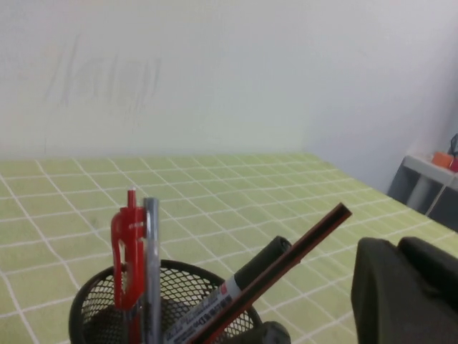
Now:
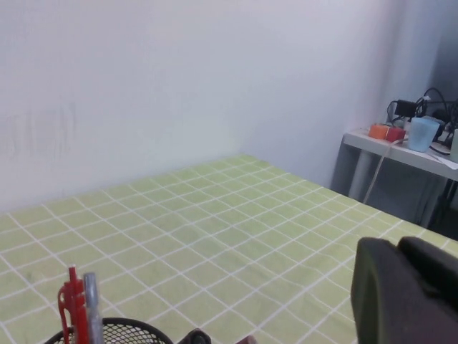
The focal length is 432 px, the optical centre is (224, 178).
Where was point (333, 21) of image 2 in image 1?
[421, 32]
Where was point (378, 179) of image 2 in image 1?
[433, 209]
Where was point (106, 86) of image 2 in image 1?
[193, 48]
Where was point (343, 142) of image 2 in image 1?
[403, 165]
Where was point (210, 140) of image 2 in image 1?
[278, 130]
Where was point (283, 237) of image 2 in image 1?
[354, 237]
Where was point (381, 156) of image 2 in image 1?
[443, 185]
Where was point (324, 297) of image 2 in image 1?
hidden
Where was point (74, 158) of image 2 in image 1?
[147, 117]
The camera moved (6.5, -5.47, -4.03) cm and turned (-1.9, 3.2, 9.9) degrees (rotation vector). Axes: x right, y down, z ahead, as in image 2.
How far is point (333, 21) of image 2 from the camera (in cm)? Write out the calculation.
In image 1: (421, 32)
Lens distortion: small
Corrected for the turn = (421, 32) rotated by (1.9, -3.2, -9.9) degrees = (366, -10)
Parallax in x = 366 - 333 = 33 px
Pixels from centre = 366 - 224 = 142 px
Depth = (focal length * move right - pixels from centre * move ahead) / parallax = (432 * 6.5 - 142 * (-4.03)) / 33 = (2808 - (-572.26)) / 33 = 3380.26 / 33 = 102.4 cm
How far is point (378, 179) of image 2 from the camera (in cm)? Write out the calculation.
In image 1: (433, 209)
Lens distortion: small
Corrected for the turn = (433, 209) rotated by (1.9, -3.2, -9.9) degrees = (405, 161)
Parallax in x = 405 - 378 = 27 px
Pixels from centre = 405 - 224 = 181 px
Depth = (focal length * move right - pixels from centre * move ahead) / parallax = (432 * 6.5 - 181 * (-4.03)) / 27 = (2808 - (-729.43)) / 27 = 3537.43 / 27 = 131.0 cm
